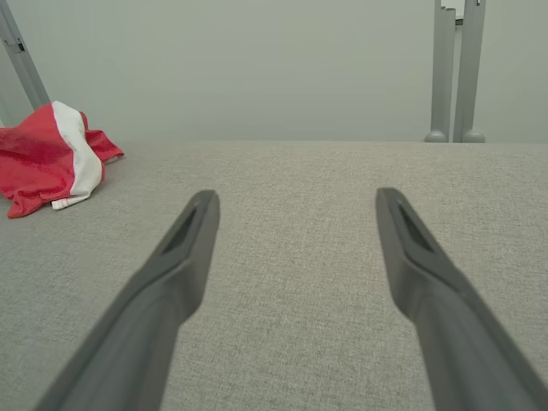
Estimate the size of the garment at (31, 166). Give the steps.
True size ≈ 13.7 cm
Endpoints: (5, 196), (80, 113)
Size in pixels = √((80 − 5)² + (196 − 113)²) = 112 px
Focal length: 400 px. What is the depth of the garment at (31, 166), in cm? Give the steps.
Depth = focal length × true size / size in pixels = 400 × 13.7 / 112 = 48.9 cm
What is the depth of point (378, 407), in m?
0.213
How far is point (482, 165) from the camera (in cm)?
40.4
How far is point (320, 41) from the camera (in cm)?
76.0
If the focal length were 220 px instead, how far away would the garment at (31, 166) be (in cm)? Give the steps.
Depth = focal length × true size / size in pixels = 220 × 13.7 / 112 = 26.9 cm
